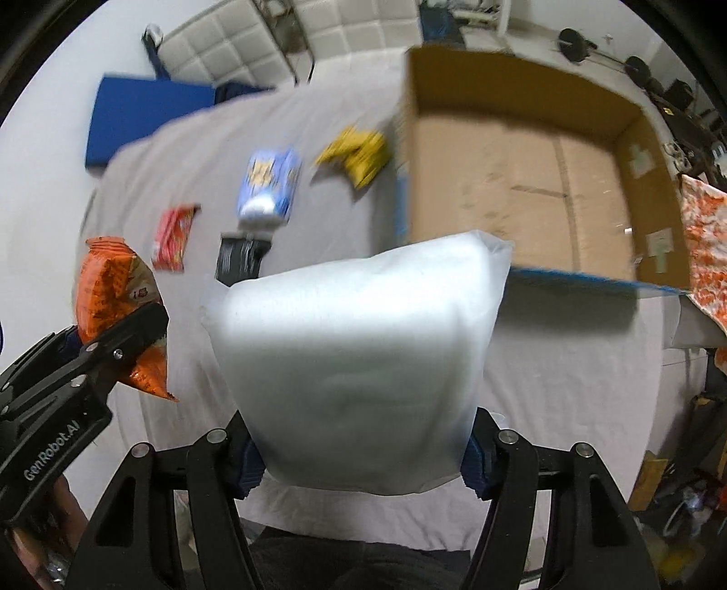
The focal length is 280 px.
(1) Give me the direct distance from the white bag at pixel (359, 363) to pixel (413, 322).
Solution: Roughly 0.7 inches in a straight line.
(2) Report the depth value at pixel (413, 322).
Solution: That's 2.6 inches.
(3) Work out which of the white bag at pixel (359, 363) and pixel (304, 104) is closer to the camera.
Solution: I'd say the white bag at pixel (359, 363).
